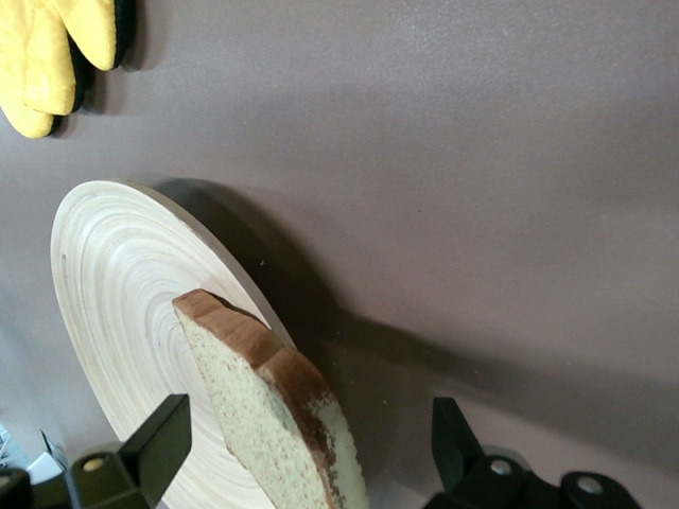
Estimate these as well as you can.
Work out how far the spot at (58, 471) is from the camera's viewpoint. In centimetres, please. 81.9 centimetres
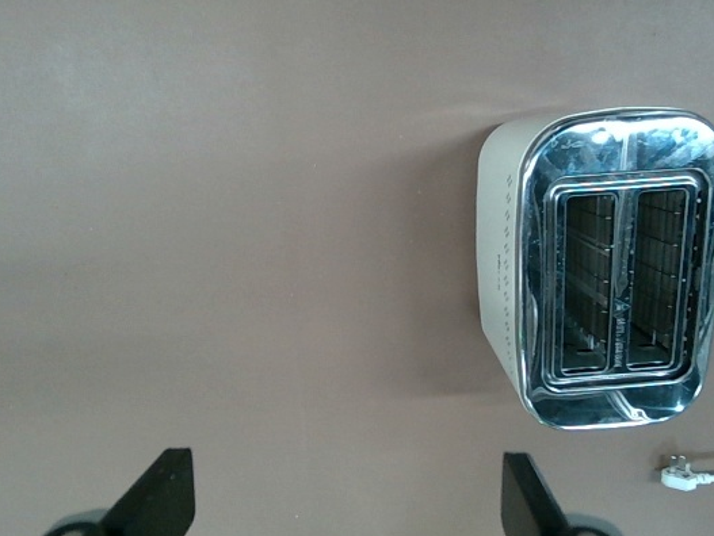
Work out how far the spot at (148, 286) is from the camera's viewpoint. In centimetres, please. 57.2 centimetres
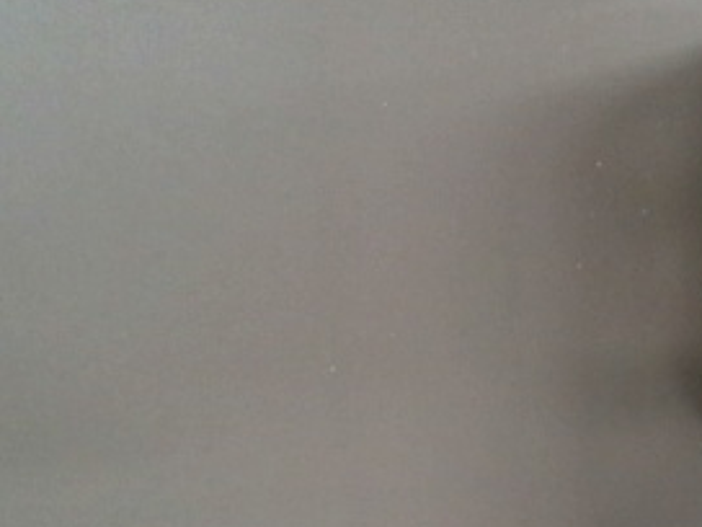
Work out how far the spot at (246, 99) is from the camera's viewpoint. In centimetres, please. 50.6 centimetres
